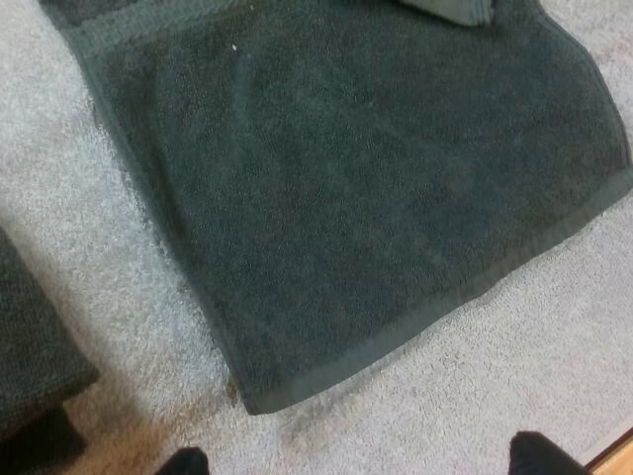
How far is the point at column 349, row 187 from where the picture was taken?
The distance from the camera to the point at column 349, row 187 is 33.0 centimetres.
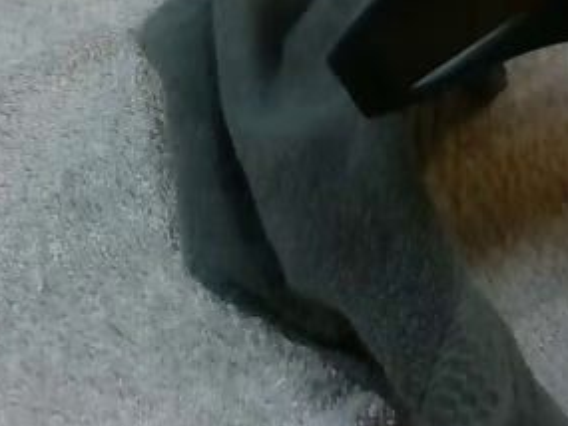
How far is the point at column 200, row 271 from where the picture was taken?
The distance from the camera to the point at column 200, row 271 is 38.0 centimetres.
